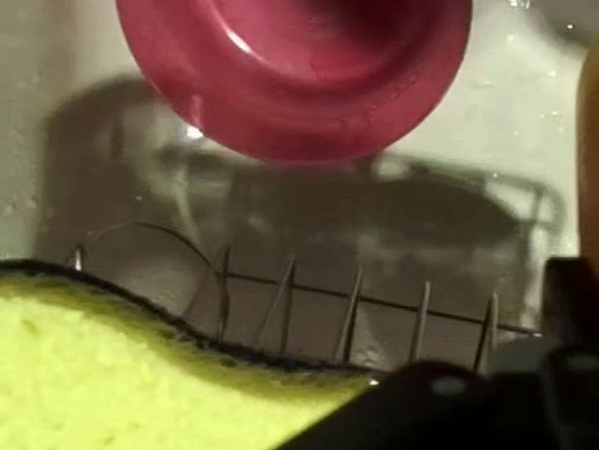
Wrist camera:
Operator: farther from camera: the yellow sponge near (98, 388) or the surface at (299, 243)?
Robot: the surface at (299, 243)
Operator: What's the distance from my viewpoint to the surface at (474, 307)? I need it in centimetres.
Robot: 40.6 cm
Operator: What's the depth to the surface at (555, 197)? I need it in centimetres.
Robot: 38.4 cm
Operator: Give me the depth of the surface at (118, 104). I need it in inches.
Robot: 15.1 in
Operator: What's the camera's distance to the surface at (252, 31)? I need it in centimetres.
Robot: 37.2 cm
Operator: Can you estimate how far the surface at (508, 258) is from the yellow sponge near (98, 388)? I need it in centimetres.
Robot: 19.8 cm
